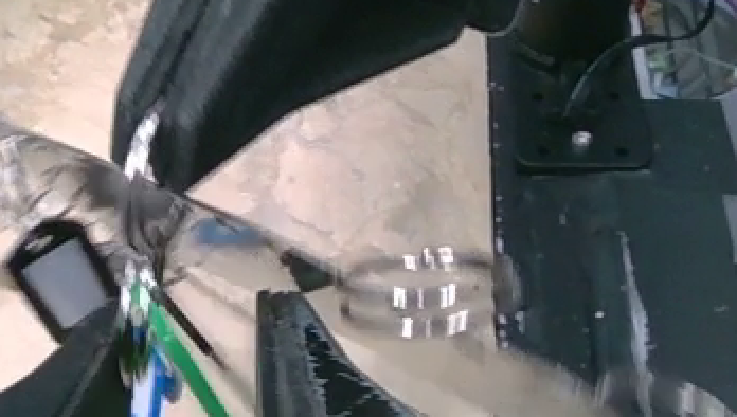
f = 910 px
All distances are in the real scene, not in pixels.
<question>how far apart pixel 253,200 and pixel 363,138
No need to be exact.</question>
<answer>74 mm</answer>
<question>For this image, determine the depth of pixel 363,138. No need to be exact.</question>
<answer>524 mm</answer>
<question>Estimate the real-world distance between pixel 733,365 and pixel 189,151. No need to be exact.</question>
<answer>364 mm</answer>
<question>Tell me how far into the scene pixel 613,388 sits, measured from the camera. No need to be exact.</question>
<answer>422 mm</answer>
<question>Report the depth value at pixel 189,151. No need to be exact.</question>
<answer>118 mm</answer>
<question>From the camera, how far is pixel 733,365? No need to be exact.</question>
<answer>424 mm</answer>
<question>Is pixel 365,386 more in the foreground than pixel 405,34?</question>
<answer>yep</answer>
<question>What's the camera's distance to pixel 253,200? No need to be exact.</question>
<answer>500 mm</answer>
